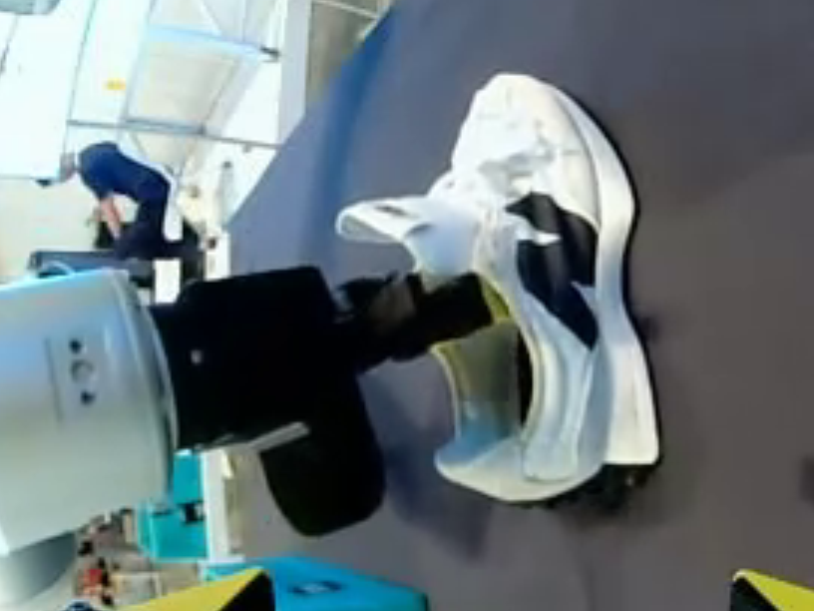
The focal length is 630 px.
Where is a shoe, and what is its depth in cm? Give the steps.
Location: (531, 208)
Edges: (457, 142), (596, 473)
Size in the image = √((596 − 457)² + (473 − 142)²) = 359 px
Actual size ≈ 21.3 cm
Depth = focal length × actual size ÷ size in the image = 630 × 21.3 ÷ 359 = 37.4 cm
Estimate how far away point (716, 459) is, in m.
0.33
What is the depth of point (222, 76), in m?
3.65
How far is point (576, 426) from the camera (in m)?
0.34
